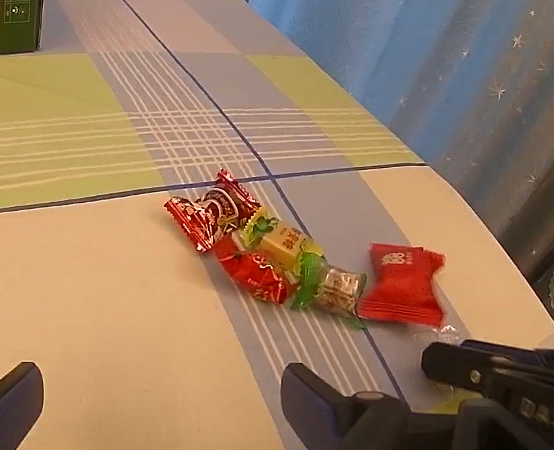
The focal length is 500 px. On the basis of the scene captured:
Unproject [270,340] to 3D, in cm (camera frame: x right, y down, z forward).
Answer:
(-0.2, 5.5, 23.7)

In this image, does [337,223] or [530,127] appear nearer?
[337,223]

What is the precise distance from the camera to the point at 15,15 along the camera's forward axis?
12.71 inches

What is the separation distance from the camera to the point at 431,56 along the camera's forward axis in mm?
880

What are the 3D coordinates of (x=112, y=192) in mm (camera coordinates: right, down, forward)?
(-91, -19, 269)

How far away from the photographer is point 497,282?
1.110ft

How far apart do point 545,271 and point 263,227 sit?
1.21 metres

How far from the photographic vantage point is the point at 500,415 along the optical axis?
8.9cm

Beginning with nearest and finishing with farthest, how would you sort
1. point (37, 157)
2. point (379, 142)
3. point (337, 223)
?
point (37, 157), point (337, 223), point (379, 142)

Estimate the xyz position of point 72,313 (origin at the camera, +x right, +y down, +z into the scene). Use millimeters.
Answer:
(-90, 39, 207)

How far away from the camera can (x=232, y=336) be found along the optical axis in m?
0.23

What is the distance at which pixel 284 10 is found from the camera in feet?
2.50

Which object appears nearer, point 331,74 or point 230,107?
point 230,107

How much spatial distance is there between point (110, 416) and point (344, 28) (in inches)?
28.48

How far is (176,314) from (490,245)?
26.0cm

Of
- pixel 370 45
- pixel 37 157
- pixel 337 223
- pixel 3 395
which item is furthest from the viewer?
pixel 370 45

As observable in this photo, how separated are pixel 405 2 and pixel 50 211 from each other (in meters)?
0.68

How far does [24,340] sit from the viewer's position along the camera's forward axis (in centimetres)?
18.9

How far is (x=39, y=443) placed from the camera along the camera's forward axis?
0.16 metres

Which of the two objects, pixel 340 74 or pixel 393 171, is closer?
pixel 393 171

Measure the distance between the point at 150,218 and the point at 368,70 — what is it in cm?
64.1

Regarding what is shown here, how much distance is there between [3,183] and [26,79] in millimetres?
117

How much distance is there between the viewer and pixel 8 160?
0.847ft
